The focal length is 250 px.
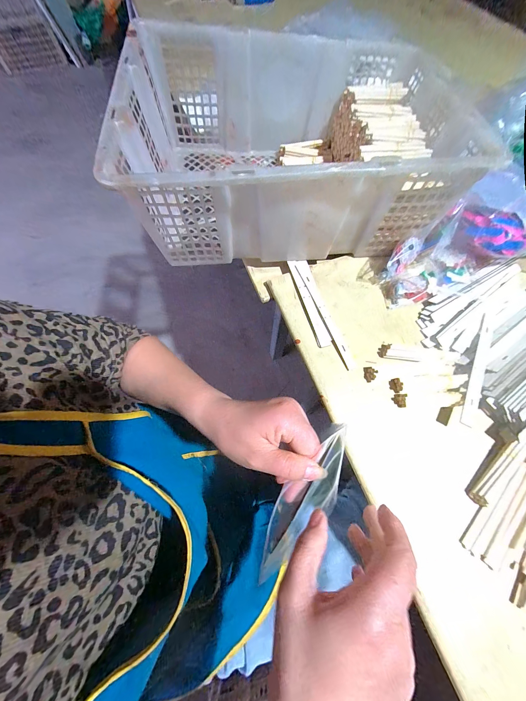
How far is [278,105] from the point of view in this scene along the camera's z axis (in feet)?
1.640

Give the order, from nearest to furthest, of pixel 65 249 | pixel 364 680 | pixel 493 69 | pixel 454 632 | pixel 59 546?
pixel 364 680
pixel 59 546
pixel 454 632
pixel 493 69
pixel 65 249

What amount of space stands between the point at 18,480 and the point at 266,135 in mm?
695

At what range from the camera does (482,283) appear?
416 millimetres

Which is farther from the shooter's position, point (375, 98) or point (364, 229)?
point (375, 98)

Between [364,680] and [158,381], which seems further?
[158,381]

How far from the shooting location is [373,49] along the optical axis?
44.5cm

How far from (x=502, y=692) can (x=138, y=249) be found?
1653 millimetres

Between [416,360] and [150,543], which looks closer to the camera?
[150,543]

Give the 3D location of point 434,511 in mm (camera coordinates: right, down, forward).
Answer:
(207, 195, 305)

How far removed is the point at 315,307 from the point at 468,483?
30.4 cm

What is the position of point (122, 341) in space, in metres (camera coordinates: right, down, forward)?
(-0.177, -0.011, 0.320)

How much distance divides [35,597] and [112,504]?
0.238 ft

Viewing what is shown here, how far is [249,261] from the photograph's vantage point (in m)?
0.445

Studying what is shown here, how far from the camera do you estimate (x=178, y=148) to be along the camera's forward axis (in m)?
0.523

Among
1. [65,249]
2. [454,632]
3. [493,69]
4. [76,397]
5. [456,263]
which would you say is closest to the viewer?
[76,397]

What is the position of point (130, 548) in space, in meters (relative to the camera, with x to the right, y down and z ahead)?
(-0.114, 0.170, 0.217)

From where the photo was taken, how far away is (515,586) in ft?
0.897

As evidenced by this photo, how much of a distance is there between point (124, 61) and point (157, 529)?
0.576m

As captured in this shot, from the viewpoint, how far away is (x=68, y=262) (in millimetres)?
1457

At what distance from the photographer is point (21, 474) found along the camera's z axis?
164 millimetres

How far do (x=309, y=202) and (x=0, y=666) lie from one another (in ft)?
1.467

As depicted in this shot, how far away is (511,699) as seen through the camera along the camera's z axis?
242 millimetres
